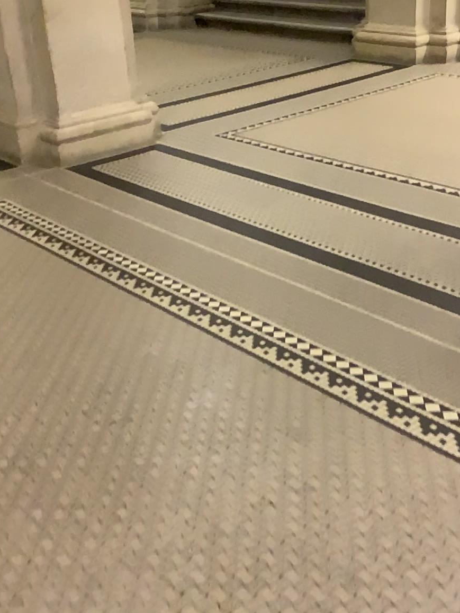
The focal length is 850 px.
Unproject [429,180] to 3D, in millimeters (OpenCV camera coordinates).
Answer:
(1044, -662, 4385)

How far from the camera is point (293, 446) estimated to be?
244cm

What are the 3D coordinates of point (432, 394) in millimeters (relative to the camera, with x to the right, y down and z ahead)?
(628, 274, 2607)

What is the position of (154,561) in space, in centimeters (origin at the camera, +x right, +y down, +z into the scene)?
(-18, 61, 206)

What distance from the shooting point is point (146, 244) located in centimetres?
391

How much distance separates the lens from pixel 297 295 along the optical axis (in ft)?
10.8

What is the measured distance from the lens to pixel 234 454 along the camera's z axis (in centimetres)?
243

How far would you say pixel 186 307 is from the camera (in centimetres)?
327

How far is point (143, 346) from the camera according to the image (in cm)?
302

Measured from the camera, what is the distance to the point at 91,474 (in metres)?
2.39

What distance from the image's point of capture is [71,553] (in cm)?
211

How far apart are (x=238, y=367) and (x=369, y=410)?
500 millimetres

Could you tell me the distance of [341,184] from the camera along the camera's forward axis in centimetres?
447
